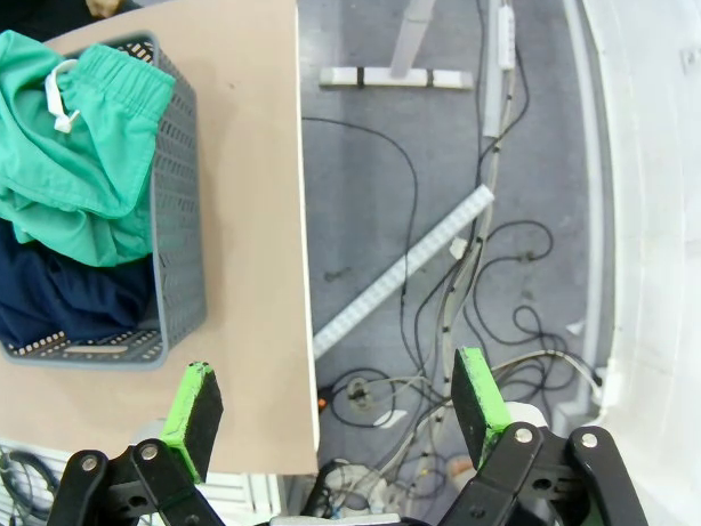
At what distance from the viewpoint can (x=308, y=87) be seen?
3.655 ft

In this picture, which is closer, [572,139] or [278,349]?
[278,349]

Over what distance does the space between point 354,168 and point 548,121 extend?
0.62 meters

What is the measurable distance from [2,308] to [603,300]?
1414 mm

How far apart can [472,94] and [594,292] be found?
71.1 cm

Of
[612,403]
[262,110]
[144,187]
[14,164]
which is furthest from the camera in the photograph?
[612,403]

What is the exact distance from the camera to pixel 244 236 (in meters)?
0.46

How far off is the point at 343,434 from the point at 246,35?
111.5 cm

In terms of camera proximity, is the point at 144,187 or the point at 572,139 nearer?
the point at 144,187

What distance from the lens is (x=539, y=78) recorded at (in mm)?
1123

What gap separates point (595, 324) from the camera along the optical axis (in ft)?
3.76

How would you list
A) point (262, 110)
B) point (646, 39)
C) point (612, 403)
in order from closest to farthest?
point (262, 110)
point (646, 39)
point (612, 403)

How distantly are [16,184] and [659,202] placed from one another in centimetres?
125.4

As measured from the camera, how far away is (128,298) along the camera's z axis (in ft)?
1.28

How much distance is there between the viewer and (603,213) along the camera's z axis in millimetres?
1113

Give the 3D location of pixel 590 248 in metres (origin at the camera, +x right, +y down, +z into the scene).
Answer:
(0.742, -0.050, 1.137)

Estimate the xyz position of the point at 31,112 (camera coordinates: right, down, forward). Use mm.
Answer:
(-265, -128, 256)

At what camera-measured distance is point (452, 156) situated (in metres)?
1.12

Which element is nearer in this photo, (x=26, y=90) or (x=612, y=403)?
(x=26, y=90)

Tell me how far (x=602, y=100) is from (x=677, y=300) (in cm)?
63.9

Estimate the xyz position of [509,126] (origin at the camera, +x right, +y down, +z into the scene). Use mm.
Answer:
(472, -409, 1128)

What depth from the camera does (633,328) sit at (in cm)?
101.6

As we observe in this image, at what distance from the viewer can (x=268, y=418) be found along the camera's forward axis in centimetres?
46.6
